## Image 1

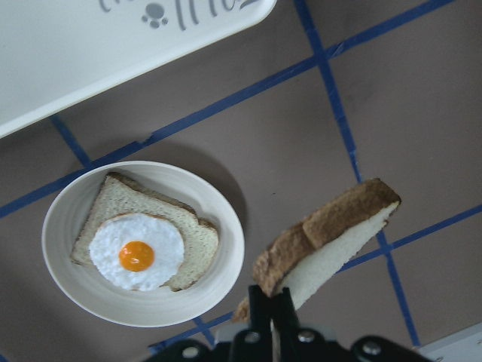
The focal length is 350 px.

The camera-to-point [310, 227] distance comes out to 14.9 centimetres.
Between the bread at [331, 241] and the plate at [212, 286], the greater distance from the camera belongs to the plate.
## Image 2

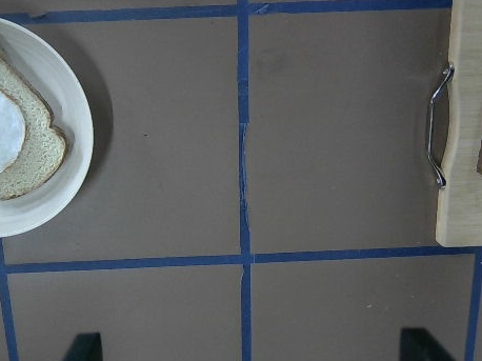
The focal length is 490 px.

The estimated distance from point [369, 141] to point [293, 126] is 7.5 centimetres.
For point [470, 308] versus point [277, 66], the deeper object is point [470, 308].
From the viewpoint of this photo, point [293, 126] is 46.2 centimetres away.
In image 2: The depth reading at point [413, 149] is 47.7 centimetres.
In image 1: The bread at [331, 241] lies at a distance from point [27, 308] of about 39.7 centimetres.
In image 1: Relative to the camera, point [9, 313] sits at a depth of 39.9 centimetres.
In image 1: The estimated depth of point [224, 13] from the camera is 29.6 centimetres.
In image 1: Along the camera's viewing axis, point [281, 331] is 12.2 centimetres out.
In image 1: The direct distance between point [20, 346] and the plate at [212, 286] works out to 24.8 centimetres.
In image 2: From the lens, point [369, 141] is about 47.2 centimetres away.
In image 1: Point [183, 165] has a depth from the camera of 34.9 centimetres.
